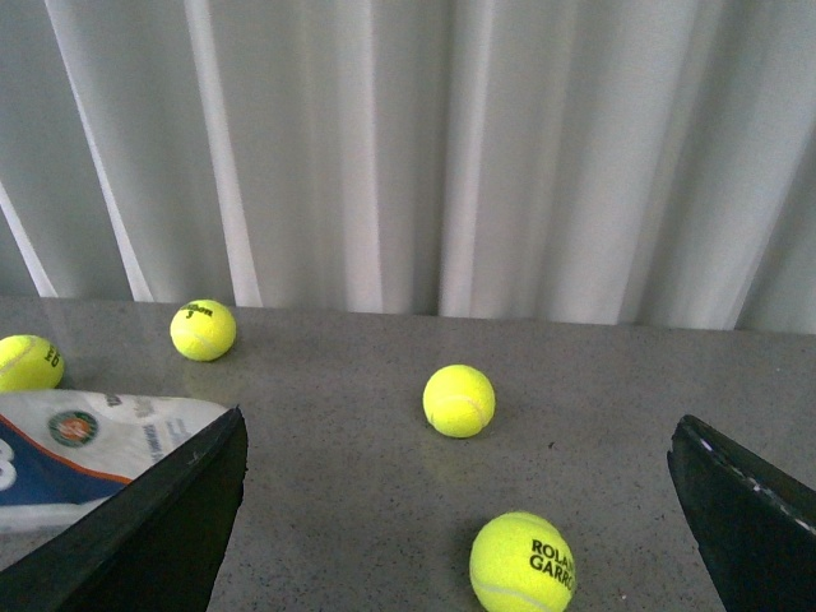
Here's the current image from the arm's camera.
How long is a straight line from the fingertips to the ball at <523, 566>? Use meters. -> 0.249
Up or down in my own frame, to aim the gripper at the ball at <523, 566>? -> down
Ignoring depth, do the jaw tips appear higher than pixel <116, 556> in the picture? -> yes
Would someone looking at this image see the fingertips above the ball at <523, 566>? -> yes
